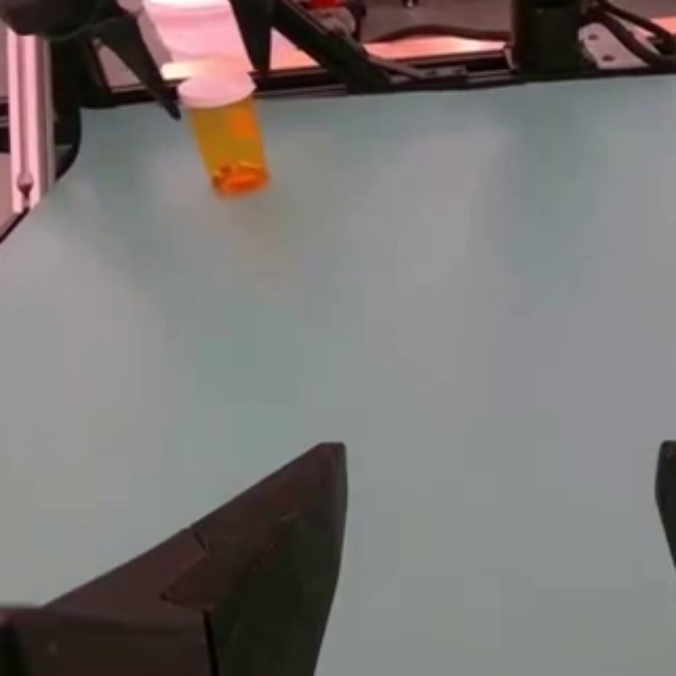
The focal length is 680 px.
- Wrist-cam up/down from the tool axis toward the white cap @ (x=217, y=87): Up.
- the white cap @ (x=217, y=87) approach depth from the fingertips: 0.341 m.
